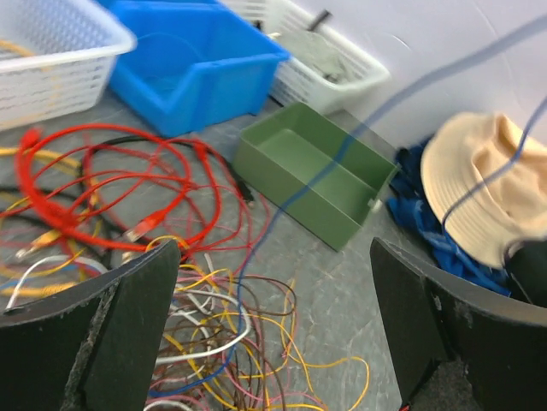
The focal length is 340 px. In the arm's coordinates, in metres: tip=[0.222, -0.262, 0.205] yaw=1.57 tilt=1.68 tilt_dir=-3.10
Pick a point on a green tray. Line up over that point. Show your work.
Green tray: pixel (291, 193)
Where the gripper would land: (197, 383)
Gap right in the image ~ 0.076 m
Gap up in the image ~ 0.228 m
Image right, in the arm's axes = (cos(yaw), sin(yaw)) = (cos(1.57), sin(1.57)) = (0.001, 1.000)
Image up, in the arm's axes = (-sin(yaw), cos(yaw)) = (-1.000, 0.001)
Move = gap right * image right + gap up * image up = 0.076 * (0.001, 1.000) + 0.228 * (-1.000, 0.001) = (-0.228, 0.076) m
Goal = tip + move = (0.222, -0.262) + (-0.228, 0.076) = (-0.006, -0.186) m
Distance to move = sqrt((-0.228)**2 + 0.076**2) = 0.240 m
Lined up before moving (within 0.02 m)? 0.240 >= 0.02, so no
